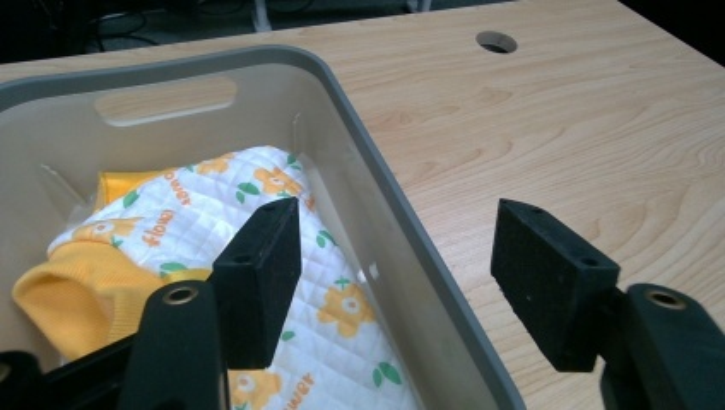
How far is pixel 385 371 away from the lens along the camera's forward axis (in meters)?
0.182

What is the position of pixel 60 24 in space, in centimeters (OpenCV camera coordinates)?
(-116.0, -69.5, 141.6)

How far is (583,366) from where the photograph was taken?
7.3 centimetres

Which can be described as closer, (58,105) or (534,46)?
(58,105)

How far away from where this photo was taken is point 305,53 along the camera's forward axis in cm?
23.8

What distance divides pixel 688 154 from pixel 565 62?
15.8 centimetres

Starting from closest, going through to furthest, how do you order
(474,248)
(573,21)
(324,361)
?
(324,361)
(474,248)
(573,21)

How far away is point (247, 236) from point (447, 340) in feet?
0.371

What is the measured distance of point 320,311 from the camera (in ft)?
0.632

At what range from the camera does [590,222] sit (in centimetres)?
28.8

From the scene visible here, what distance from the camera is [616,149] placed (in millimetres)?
342

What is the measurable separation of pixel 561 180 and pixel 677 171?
0.117 meters

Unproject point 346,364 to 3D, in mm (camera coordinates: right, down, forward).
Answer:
(-8, 78, 181)

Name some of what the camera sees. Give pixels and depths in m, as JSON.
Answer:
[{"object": "flowered cloth", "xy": [216, 209], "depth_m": 0.224}]

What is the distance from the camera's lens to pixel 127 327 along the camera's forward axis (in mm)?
151

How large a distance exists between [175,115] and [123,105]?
0.095 ft

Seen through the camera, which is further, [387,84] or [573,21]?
[573,21]

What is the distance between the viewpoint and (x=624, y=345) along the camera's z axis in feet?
0.206
